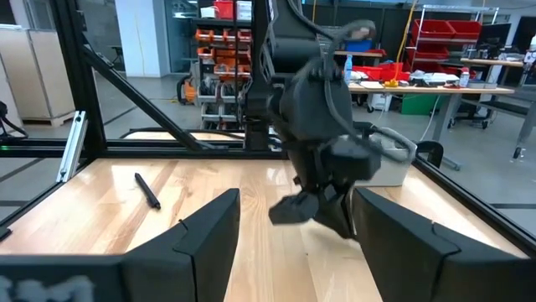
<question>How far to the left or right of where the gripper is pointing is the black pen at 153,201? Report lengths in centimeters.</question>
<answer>Left 20.1 centimeters.</answer>
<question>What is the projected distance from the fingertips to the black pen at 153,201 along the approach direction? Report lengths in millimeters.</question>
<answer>About 290 millimeters.</answer>
